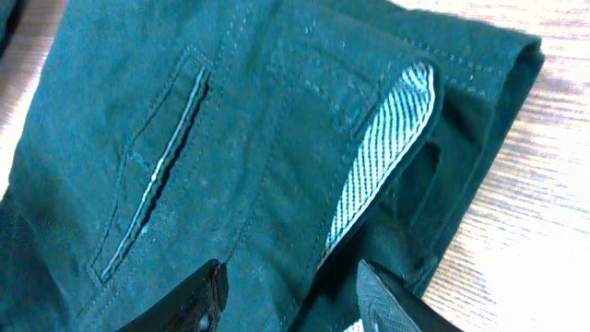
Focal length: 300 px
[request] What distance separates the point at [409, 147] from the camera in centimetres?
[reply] 8.7cm
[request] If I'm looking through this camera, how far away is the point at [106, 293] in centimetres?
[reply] 18.2cm
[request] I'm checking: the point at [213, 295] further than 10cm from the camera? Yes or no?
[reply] no
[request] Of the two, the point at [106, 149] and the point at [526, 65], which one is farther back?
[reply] the point at [106, 149]
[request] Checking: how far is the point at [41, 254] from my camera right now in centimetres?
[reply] 21.4cm
